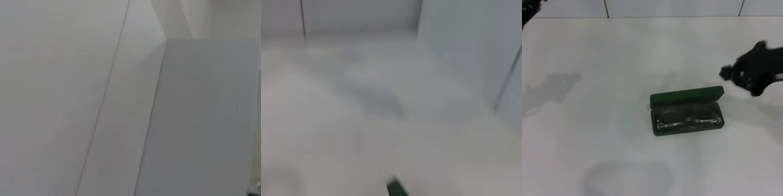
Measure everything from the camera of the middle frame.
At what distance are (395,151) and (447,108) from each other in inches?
7.05

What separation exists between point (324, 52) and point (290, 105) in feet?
0.683

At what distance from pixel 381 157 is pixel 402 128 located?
3.24 inches

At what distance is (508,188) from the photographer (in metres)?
0.428

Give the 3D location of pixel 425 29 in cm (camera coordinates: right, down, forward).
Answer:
(10.1, -22.2, 79.7)

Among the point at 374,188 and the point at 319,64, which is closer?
the point at 374,188

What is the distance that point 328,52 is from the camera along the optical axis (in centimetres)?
65.1

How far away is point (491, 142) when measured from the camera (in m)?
0.501

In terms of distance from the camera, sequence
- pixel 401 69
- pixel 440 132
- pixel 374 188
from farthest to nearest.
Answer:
1. pixel 401 69
2. pixel 440 132
3. pixel 374 188

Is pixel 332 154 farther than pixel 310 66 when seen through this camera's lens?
No

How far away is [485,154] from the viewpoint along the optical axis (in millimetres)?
475

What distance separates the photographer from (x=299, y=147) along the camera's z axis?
42.5 cm

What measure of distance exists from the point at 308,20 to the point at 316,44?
12.5 centimetres

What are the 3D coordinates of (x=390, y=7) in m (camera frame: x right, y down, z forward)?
(-0.014, -0.300, 0.820)

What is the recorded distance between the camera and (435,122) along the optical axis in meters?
0.519

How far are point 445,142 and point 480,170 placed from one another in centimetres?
7.8

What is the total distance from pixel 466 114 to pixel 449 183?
183 millimetres

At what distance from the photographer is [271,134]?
0.436 m

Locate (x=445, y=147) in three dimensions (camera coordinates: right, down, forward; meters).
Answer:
(0.099, 0.094, 0.474)

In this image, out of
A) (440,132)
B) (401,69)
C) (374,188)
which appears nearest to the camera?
(374,188)

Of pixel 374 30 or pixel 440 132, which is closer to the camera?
pixel 440 132

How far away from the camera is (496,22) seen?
53.0 cm

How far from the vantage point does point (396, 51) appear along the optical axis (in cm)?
71.1
